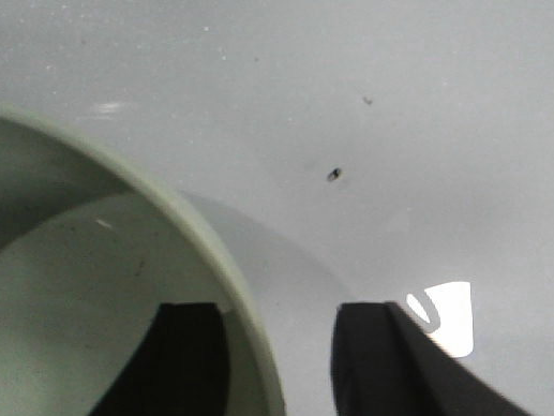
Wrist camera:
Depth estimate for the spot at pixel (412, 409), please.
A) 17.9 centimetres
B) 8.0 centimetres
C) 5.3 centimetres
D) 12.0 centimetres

B

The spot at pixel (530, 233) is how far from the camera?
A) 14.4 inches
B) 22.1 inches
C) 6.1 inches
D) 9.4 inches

C

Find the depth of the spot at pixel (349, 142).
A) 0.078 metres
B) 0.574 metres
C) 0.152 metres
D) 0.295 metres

C

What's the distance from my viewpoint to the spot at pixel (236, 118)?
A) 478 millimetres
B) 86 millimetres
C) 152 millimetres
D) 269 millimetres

C

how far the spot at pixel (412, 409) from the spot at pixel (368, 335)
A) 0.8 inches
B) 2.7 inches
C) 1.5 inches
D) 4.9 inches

A

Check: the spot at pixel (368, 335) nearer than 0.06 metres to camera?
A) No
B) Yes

A

